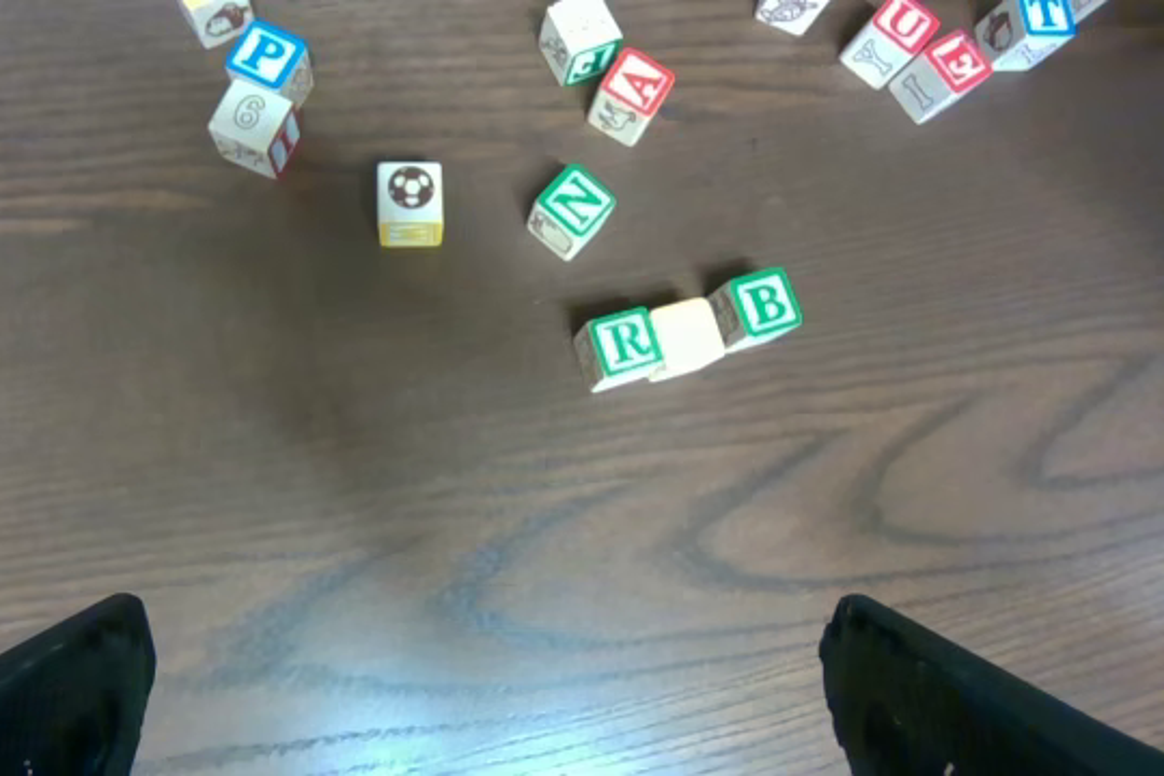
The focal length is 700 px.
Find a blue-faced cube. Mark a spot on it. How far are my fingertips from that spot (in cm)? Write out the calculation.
Where the fingertips would meet: at (475, 636), depth ≈ 9.5 cm
Blue-faced cube: at (268, 61), depth ≈ 32.9 cm
Forward = object depth − fingertip depth = 32.9 − 9.5 = 23.4 cm
Right of the fingertips ≈ -10.0 cm
Down from the fingertips ≈ -18.9 cm
Total distance = √(forward² + right² + down²) = √(23.4² + (-10.0)² + (-18.9)²) = 31.7 cm
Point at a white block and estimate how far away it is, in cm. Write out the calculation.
Position in the image: (253, 126)
Edge pixels: (238, 162), (273, 93)
Apparent size = √((273 − 238)² + (162 − 93)²) = 77 px
Actual size ≈ 3.7 cm
Distance = focal length × actual size ÷ apparent size = 700 × 3.7 ÷ 77 = 33.6 cm
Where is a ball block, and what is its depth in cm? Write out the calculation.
Position in the image: (406, 179)
Edge pixels: (410, 162), (410, 246)
Apparent size = 246 − 162 = 84 px
Actual size ≈ 3.9 cm
Distance = focal length × actual size ÷ apparent size = 700 × 3.9 ÷ 84 = 32.5 cm
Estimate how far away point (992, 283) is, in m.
0.381
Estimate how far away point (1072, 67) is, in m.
0.414
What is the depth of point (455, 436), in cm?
33.5
